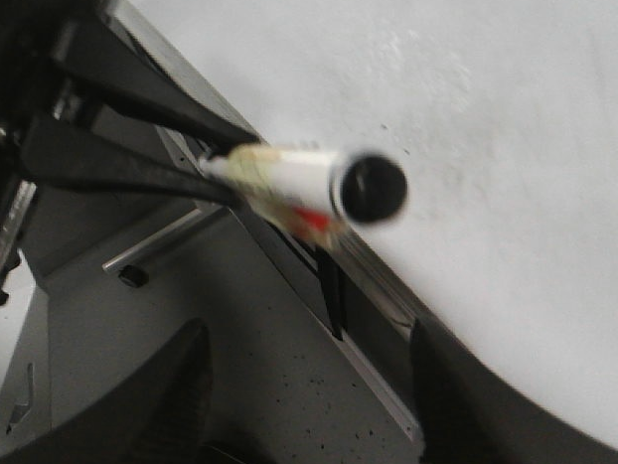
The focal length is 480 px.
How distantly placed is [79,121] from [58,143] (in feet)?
0.088

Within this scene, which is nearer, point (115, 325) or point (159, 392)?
point (159, 392)

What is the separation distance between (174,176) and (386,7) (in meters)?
0.149

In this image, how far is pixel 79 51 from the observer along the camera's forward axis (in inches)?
6.38

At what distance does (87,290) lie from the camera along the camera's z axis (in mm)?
1351

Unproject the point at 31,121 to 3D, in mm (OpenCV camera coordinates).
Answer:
(-91, -36, 161)

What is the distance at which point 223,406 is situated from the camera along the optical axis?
1.135 metres

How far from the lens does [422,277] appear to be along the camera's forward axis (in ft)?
0.778

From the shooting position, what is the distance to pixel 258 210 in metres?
0.164

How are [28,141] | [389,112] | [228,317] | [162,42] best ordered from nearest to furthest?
[28,141] < [389,112] < [162,42] < [228,317]

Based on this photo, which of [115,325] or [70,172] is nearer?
[70,172]

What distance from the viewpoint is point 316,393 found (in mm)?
1105

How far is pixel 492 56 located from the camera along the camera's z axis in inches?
8.30

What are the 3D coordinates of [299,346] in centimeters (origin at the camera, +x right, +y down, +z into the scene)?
(-2.2, 27.2, 116.7)

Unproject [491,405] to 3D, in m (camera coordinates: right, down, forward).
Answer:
(0.028, 0.026, 0.075)

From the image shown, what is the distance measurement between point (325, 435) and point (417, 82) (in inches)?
37.98

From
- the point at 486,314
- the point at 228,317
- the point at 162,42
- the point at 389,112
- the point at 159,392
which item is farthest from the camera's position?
the point at 228,317

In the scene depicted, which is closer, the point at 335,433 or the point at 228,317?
the point at 335,433

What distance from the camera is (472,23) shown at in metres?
0.216

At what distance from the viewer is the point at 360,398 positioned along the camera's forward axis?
1.079 m

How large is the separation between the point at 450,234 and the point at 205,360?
15.4cm

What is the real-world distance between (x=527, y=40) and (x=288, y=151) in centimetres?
13.1

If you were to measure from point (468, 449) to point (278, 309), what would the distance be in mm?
1162
